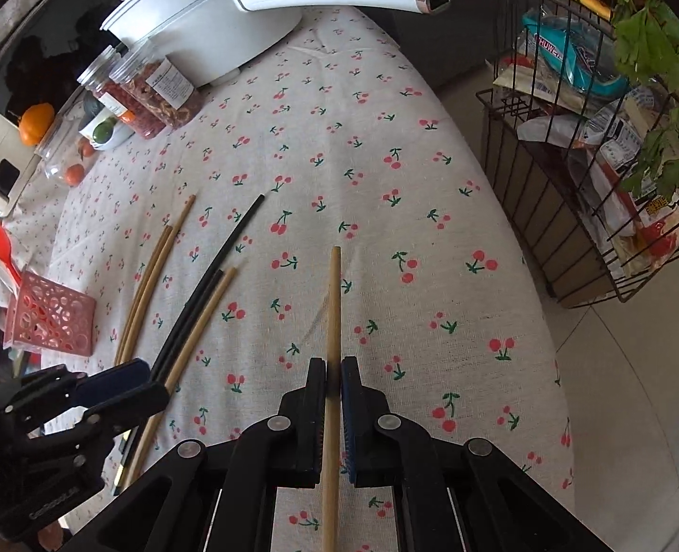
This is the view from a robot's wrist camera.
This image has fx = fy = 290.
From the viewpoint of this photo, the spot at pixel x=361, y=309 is 15.4 cm away.
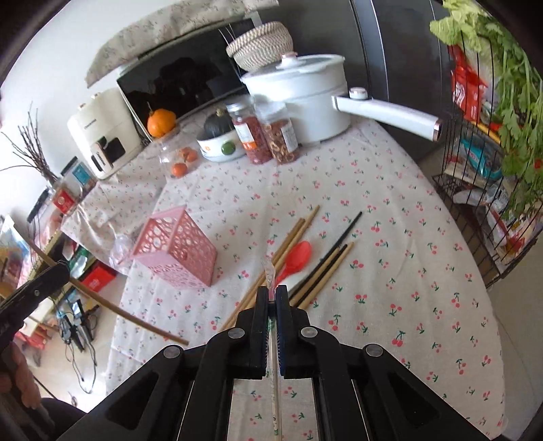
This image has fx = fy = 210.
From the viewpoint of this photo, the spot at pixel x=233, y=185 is 41.4 cm away.
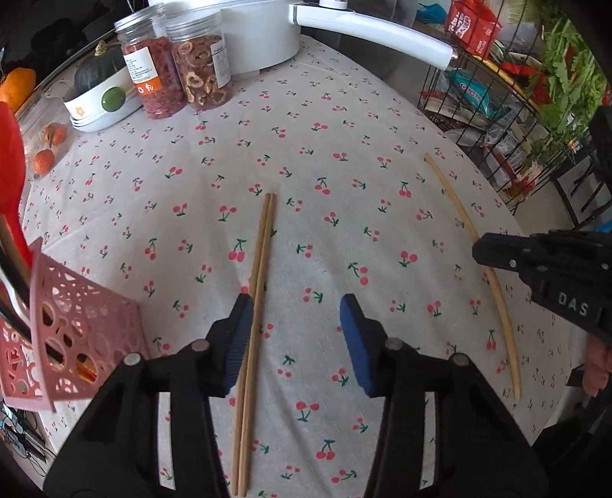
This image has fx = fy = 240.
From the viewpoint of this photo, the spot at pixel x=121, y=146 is 20.9 cm away.
